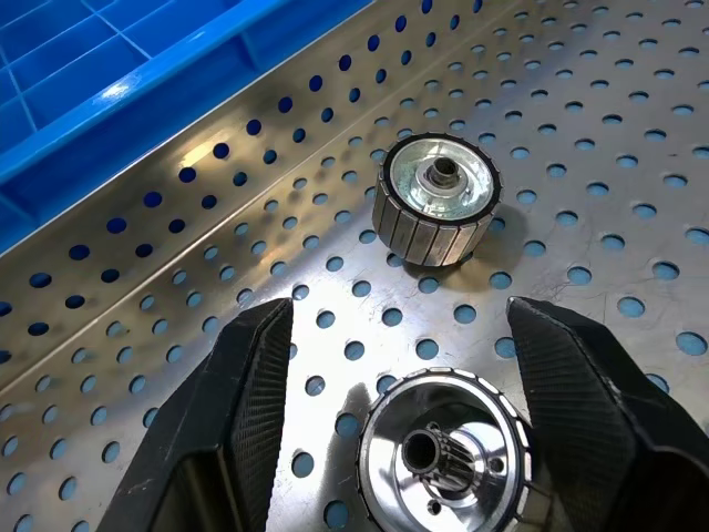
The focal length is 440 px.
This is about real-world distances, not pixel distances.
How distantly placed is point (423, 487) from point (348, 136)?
13.8 cm

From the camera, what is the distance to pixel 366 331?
0.433ft

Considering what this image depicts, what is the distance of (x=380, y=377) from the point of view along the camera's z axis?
0.403ft

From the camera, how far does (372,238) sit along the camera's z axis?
15.3 cm

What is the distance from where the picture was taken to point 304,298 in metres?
0.147

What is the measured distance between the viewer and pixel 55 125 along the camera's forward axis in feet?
0.426

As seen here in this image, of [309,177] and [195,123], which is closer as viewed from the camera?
[195,123]

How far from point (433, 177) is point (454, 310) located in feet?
0.129

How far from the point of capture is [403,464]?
3.83 inches

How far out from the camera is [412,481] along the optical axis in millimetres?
95

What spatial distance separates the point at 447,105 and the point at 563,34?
6.0cm

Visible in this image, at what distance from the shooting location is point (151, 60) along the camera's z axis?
0.445ft

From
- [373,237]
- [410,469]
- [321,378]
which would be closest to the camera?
[410,469]

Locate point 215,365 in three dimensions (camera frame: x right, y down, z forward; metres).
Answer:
(-0.021, 0.015, 0.071)

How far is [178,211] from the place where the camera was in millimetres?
161

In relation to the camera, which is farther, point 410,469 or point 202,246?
point 202,246

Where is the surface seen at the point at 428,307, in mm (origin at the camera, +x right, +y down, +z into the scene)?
(24, 11, 132)

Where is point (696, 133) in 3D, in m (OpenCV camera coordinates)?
(0.112, -0.044, 0.138)

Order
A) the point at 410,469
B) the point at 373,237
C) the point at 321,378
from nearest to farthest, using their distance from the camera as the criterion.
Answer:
the point at 410,469, the point at 321,378, the point at 373,237

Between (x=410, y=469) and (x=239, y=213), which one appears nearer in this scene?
(x=410, y=469)

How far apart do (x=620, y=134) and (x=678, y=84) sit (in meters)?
0.030

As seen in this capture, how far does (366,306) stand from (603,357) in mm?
75

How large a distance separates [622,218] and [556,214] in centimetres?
1.8
